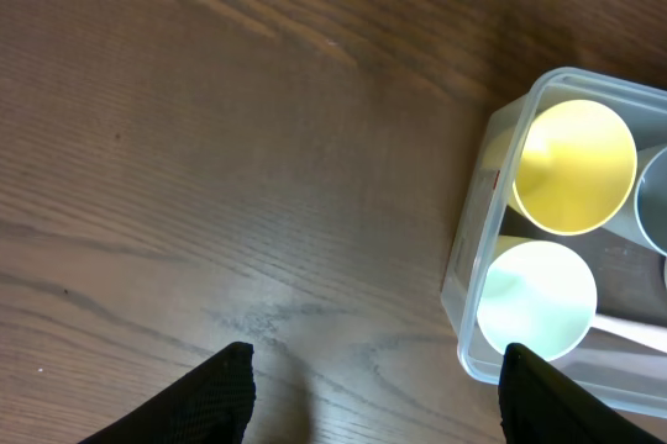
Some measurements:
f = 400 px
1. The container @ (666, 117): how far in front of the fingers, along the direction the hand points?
170 mm
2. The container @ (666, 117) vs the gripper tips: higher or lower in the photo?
higher
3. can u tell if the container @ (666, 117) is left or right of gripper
right
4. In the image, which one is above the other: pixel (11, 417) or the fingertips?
the fingertips
